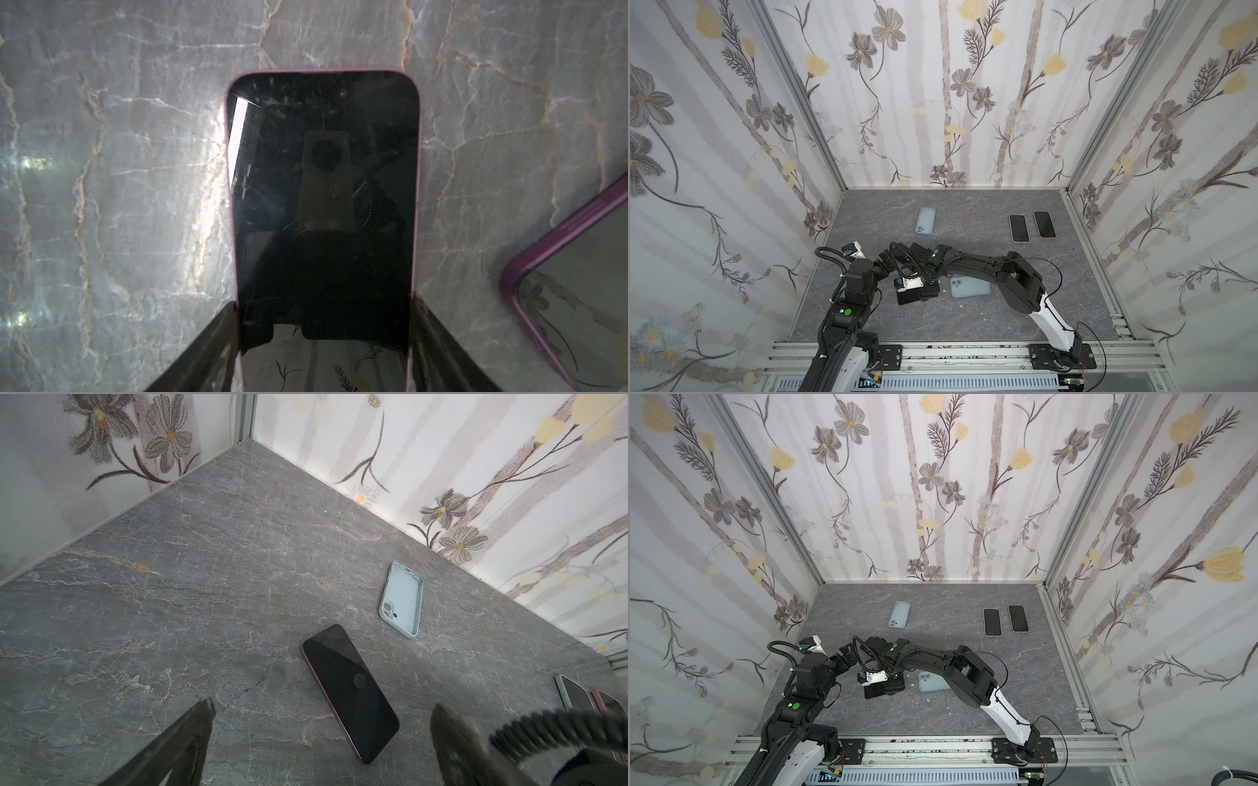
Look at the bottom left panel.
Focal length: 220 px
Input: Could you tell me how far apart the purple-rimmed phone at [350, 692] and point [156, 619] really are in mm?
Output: 235
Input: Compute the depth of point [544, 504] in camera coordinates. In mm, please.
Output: 472
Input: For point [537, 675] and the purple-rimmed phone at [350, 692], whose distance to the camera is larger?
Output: point [537, 675]
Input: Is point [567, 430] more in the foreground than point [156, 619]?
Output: No
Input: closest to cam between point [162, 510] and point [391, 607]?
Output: point [162, 510]
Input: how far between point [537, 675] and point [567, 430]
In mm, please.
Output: 439
